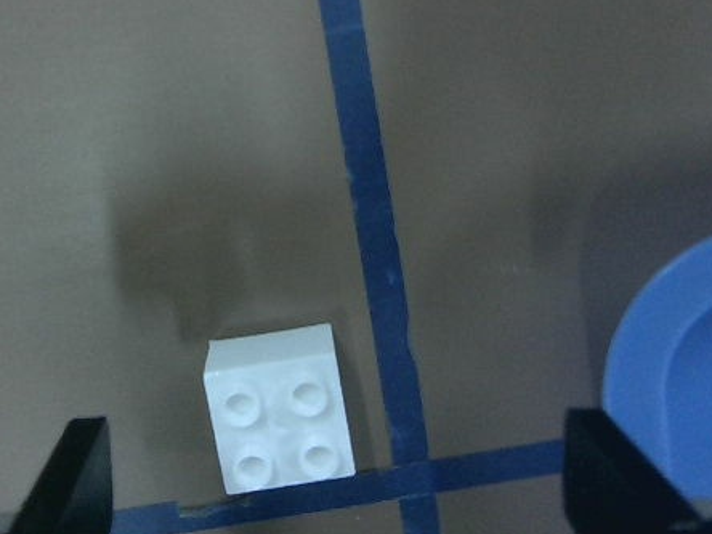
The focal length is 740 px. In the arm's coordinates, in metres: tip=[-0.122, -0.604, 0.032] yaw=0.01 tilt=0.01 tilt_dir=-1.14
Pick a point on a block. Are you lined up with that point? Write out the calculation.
Block: at (283, 408)
Where the gripper would land: (326, 398)
Offset right in the picture ~ -0.010 m
Offset up in the picture ~ -0.003 m
Picture right, in the arm's axes = (cos(yaw), sin(yaw)) = (cos(0.01), sin(0.01)) = (1.000, 0.010)
Picture up, in the arm's axes = (-sin(yaw), cos(yaw)) = (-0.010, 1.000)
Move = offset right * picture right + offset up * picture up = -0.010 * (1.000, 0.010) + (-0.003) * (-0.010, 1.000) = (-0.010, -0.003) m
Target = tip + move = (-0.122, -0.604) + (-0.010, -0.003) = (-0.132, -0.607) m
Length of the move = sqrt((-0.010)**2 + (-0.003)**2) = 0.010 m
Lined up (within 0.02 m)? 0.010 < 0.02, so yes
